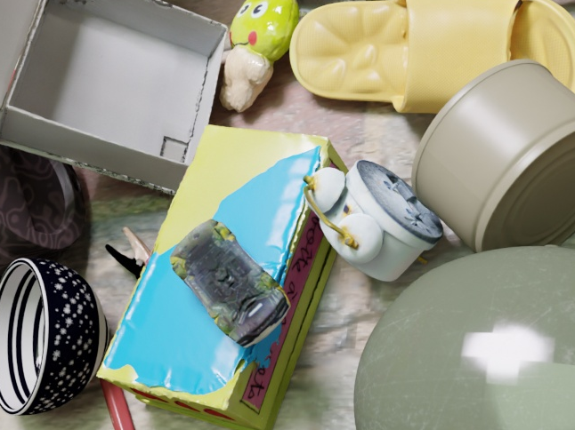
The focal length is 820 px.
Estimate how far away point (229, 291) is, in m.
0.54
